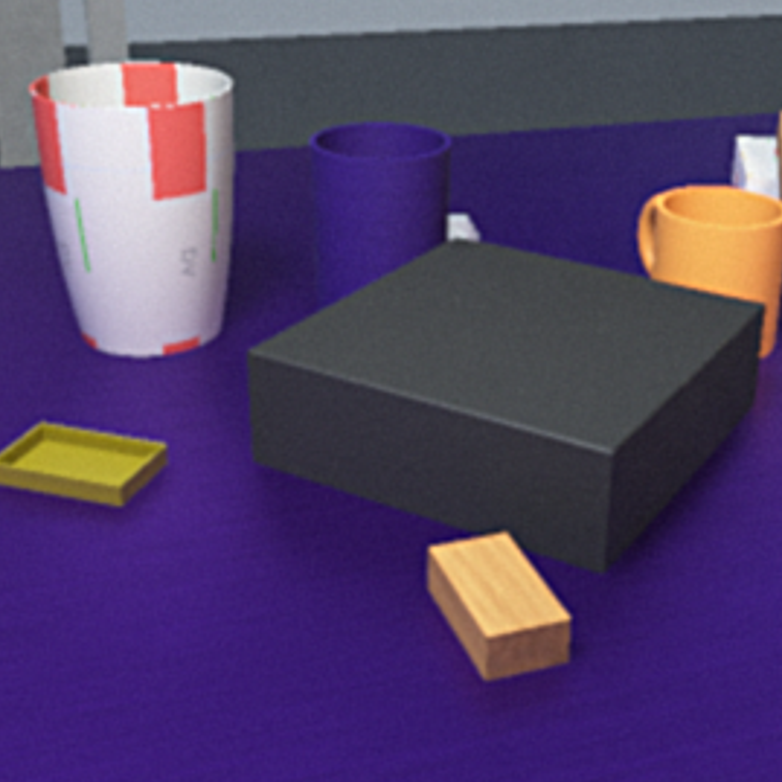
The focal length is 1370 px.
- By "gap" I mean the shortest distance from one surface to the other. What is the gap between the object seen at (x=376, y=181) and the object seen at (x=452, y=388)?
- approximately 0.3 inches
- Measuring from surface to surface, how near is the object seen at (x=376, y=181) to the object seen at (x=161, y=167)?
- approximately 1.6 inches
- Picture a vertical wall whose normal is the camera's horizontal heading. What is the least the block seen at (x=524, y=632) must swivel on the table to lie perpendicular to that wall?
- approximately 18 deg
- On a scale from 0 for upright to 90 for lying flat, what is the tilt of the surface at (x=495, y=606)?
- approximately 90 deg
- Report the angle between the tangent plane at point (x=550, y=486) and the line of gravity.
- approximately 0 deg
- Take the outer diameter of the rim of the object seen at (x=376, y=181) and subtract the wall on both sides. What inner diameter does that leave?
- approximately 2.8 inches
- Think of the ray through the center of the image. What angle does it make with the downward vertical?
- approximately 64 deg
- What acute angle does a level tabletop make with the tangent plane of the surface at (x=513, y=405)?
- approximately 1 deg
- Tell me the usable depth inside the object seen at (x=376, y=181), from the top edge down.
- approximately 3.9 inches
